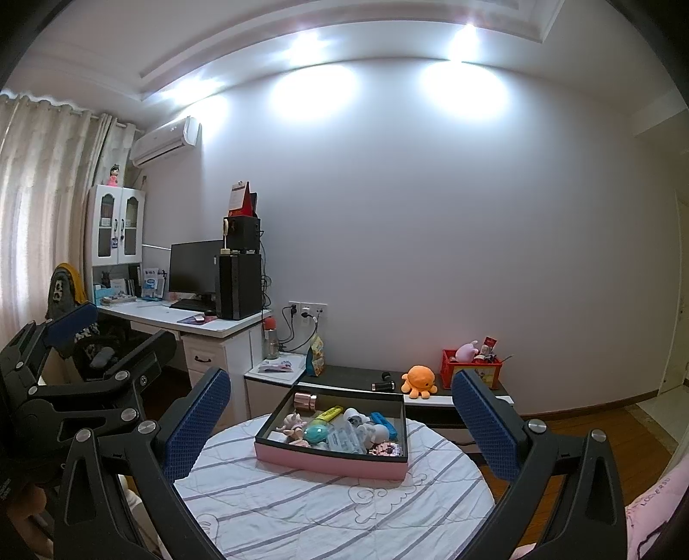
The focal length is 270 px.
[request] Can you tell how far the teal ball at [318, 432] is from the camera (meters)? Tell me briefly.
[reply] From the viewpoint of this photo, the teal ball at [318, 432] is 0.484 m away.
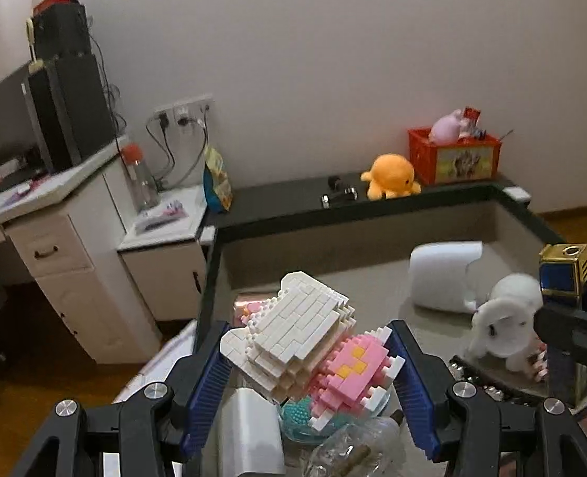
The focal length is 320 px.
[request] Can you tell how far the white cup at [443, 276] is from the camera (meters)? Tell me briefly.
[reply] From the viewpoint of this photo, the white cup at [443, 276] is 0.208 m away.
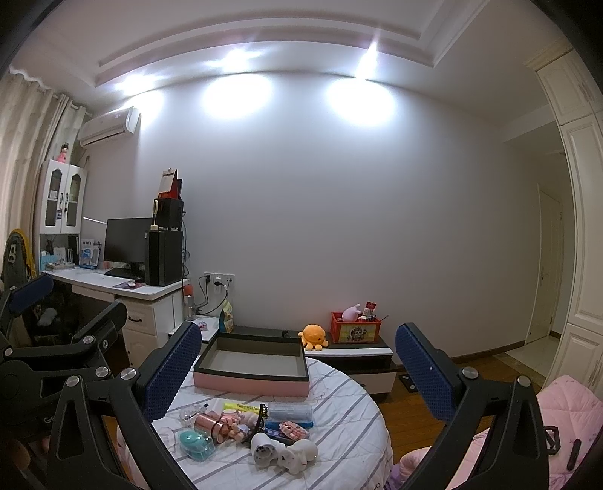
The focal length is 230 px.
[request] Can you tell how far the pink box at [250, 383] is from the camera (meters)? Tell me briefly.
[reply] From the viewpoint of this photo, the pink box at [250, 383] is 0.478 m away.
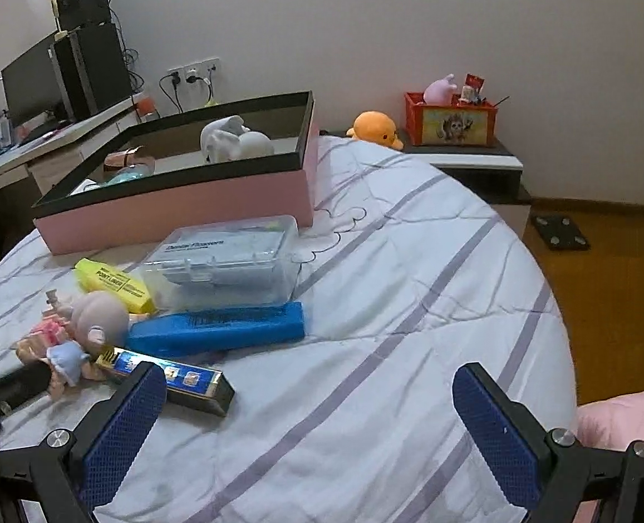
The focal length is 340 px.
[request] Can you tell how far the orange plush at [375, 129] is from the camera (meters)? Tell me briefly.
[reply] From the viewpoint of this photo, the orange plush at [375, 129] is 1.065 m away.
